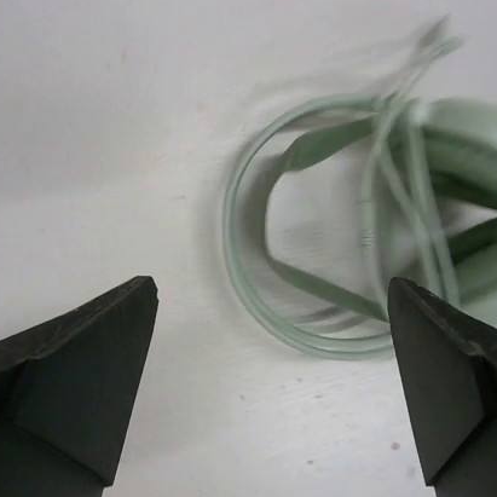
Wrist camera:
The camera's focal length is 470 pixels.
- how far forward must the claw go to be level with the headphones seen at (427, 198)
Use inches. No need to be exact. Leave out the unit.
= 5
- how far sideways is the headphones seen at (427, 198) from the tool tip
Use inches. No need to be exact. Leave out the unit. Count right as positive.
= +4
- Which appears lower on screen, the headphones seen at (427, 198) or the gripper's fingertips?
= the gripper's fingertips
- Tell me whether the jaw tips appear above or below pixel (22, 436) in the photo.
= above
